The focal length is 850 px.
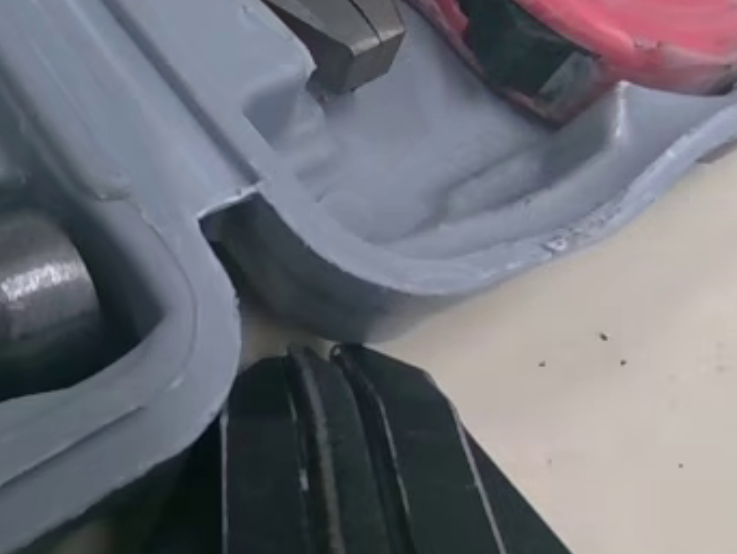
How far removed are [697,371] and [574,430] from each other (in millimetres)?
26

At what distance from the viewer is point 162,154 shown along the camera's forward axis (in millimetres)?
87

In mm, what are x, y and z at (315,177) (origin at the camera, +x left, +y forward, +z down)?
(7, 112, -13)

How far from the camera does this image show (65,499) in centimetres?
6.4

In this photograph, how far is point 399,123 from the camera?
0.124 meters

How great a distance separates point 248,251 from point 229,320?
0.073 feet

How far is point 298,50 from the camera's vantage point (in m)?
0.104

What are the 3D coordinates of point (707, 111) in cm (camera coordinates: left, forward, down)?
(-4.4, 12.1, -2.2)

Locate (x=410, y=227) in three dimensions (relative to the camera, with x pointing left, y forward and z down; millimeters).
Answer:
(-5, 117, -7)

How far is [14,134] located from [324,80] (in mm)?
47

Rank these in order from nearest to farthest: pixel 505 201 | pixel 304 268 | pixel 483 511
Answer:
pixel 483 511 → pixel 304 268 → pixel 505 201

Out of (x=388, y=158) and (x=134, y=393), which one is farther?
(x=388, y=158)

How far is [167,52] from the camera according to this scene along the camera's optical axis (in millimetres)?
95

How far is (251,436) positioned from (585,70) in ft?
0.254

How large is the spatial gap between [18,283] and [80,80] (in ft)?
0.086

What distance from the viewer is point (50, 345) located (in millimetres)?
74

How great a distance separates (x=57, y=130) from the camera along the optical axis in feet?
0.273

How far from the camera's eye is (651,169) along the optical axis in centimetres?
11.2

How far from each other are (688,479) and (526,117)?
5.6 centimetres

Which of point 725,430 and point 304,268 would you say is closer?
point 304,268

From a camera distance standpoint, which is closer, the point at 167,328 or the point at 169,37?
the point at 167,328

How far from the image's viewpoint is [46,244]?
0.252ft

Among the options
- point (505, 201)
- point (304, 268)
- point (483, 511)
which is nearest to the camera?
point (483, 511)
